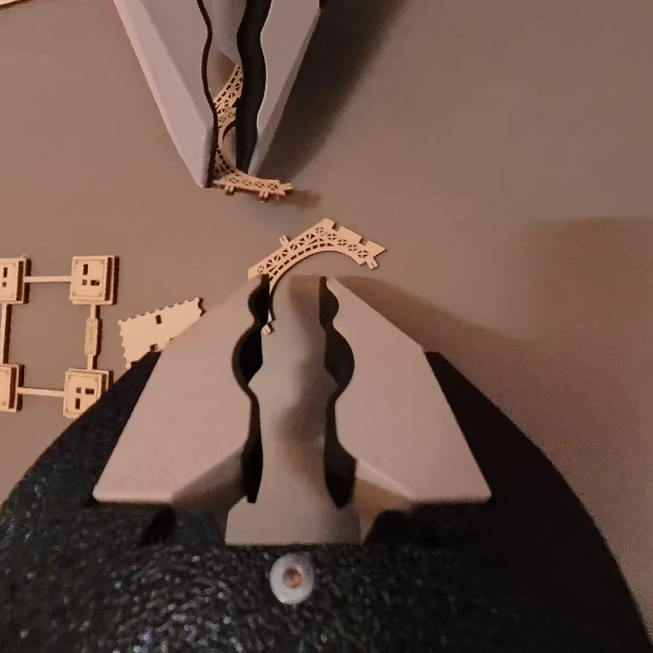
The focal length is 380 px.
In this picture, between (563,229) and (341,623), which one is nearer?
(341,623)

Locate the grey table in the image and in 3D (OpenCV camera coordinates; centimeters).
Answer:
(479, 113), at (6.1, -8.7, 15.8)

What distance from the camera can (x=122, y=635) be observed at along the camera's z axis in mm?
43

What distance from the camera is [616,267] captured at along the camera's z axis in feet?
0.485

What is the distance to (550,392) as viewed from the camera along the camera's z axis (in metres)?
0.150

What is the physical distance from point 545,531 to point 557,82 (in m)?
0.165

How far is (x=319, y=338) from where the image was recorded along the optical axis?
0.167 m

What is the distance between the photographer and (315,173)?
0.170 m

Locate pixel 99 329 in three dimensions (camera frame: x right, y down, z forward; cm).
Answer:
(-11.9, 0.1, 18.6)

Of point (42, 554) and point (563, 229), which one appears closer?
point (42, 554)

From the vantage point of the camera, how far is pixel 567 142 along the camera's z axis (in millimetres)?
152

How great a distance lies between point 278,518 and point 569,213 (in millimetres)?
172

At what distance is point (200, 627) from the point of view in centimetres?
4.5

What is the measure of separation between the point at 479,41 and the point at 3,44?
26.6cm

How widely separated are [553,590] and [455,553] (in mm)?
13

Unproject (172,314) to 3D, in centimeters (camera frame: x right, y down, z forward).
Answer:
(-7.6, -0.6, 17.8)

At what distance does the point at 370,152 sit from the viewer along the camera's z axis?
6.52 inches
